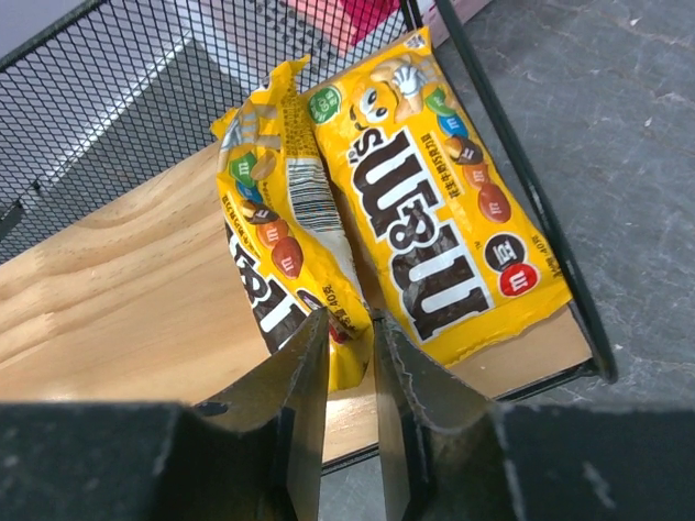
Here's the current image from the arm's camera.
Gripper pointing at the yellow glossy candy bag located at (x=472, y=283) with under 20 millimetres of offset from its axis?
Answer:
No.
